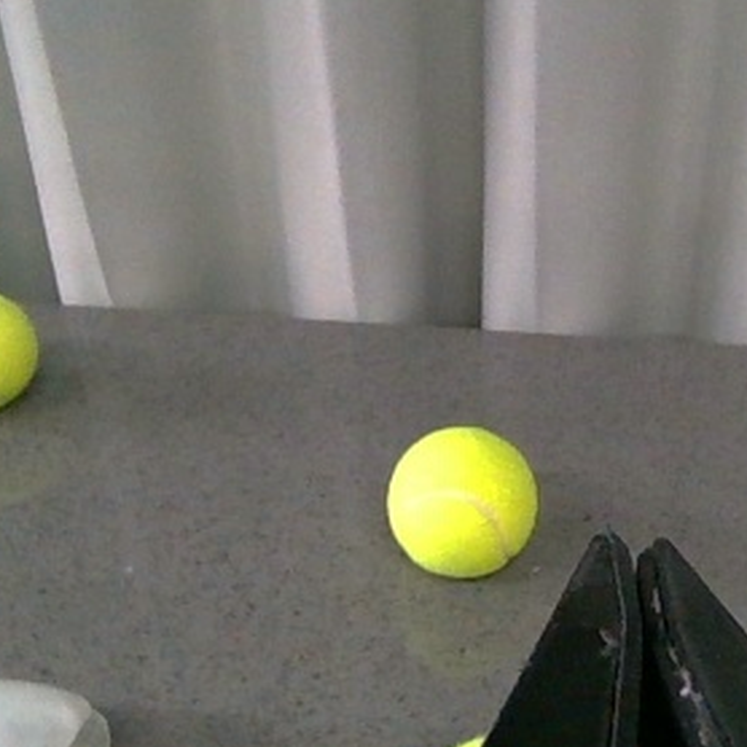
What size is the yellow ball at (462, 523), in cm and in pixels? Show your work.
Actual span ≈ 6.5 cm
Edges: (462, 428), (462, 576)
Span in the image = 576 − 428 = 148 px
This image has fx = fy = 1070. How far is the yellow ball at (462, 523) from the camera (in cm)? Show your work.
Distance from the camera = focal length × actual span / span in the image = 1070 × 6.5 / 148 = 47.0 cm
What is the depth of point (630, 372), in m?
0.657
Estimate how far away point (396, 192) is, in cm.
65.8
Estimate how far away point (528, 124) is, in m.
0.609
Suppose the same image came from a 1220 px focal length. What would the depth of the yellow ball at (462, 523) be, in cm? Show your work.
Distance from the camera = focal length × actual span / span in the image = 1220 × 6.5 / 148 = 53.6 cm
